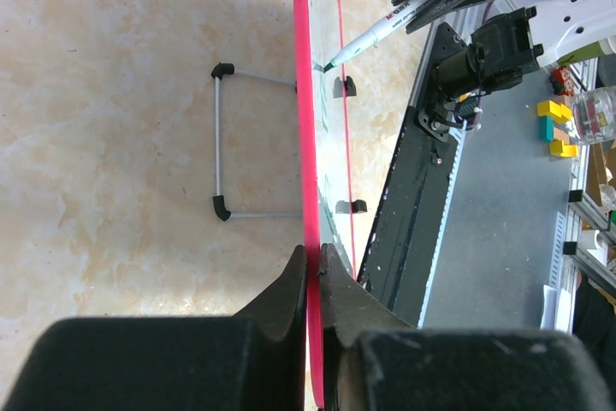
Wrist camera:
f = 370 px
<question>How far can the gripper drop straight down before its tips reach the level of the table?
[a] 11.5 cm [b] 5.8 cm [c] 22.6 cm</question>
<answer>c</answer>
